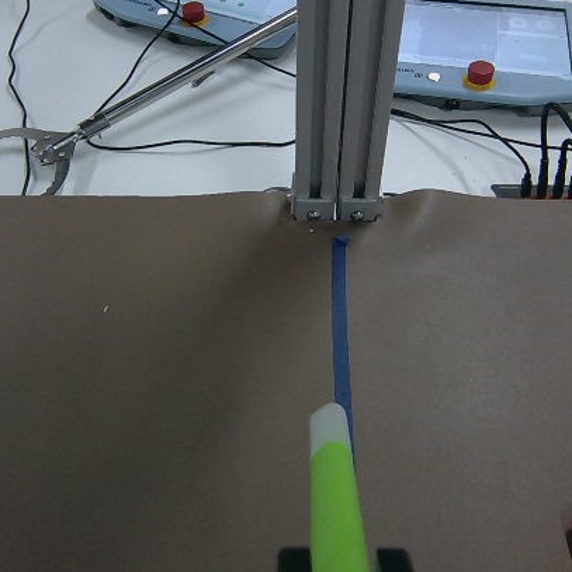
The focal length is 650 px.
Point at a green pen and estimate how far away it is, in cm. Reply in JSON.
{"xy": [338, 530], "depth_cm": 16.9}
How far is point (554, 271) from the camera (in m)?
0.47
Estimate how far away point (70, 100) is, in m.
0.78
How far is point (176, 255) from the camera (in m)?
0.48
